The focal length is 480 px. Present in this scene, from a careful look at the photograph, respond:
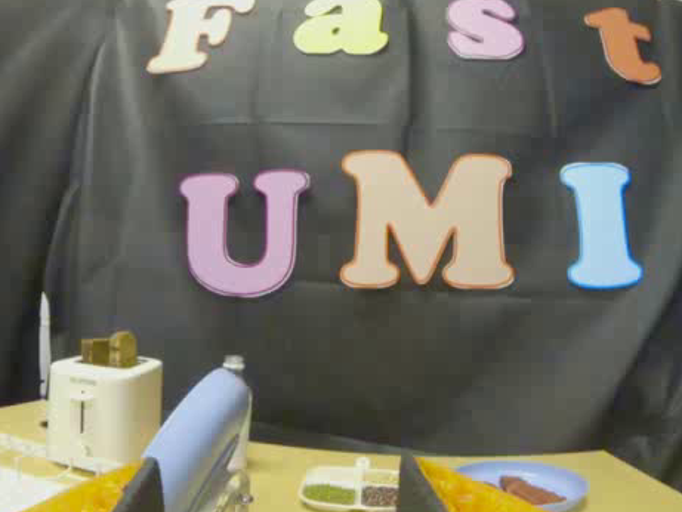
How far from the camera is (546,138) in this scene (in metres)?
1.050

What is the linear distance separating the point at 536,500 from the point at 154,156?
113.7cm

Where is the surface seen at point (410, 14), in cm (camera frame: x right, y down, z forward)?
(20.1, -73.4, 112.6)

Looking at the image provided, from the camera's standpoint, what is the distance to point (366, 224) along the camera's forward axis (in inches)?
41.77

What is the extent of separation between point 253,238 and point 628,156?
37.06 inches

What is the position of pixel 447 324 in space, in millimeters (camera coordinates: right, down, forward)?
(230, 166, 1010)

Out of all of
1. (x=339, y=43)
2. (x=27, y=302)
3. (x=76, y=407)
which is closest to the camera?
(x=76, y=407)

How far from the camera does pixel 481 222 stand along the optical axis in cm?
103.7

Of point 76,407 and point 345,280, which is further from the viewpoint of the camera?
point 345,280

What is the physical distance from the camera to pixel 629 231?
0.989 metres

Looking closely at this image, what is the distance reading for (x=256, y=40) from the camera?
1150mm

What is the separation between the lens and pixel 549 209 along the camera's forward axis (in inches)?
40.30

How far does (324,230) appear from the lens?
1067 millimetres

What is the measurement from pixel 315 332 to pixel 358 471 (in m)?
0.415

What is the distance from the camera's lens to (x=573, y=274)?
0.992 metres

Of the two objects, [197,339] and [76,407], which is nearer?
[76,407]

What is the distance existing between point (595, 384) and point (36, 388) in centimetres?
131.0

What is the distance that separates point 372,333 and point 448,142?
1.719ft

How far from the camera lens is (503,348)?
98.5 cm

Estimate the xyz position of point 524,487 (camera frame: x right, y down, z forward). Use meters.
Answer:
(0.283, 0.385, 0.603)

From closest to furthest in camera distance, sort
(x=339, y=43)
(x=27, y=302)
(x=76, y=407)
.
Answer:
(x=76, y=407) → (x=27, y=302) → (x=339, y=43)

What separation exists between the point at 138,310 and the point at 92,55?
34.20 inches

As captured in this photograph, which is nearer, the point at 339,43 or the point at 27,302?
the point at 27,302
